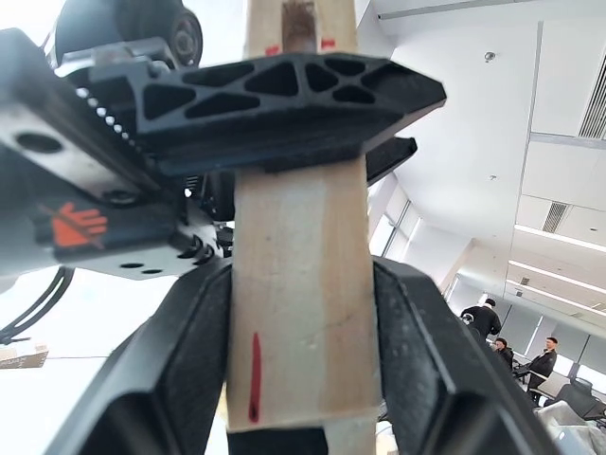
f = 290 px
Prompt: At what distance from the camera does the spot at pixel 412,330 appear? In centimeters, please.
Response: 6.1 cm

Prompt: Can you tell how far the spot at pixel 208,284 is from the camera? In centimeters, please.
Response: 7.2 cm

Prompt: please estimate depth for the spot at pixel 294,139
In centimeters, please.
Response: 8.2 cm

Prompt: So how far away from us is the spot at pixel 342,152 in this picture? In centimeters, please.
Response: 8.4 cm

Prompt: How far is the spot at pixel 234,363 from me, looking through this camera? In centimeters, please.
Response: 7.7 cm

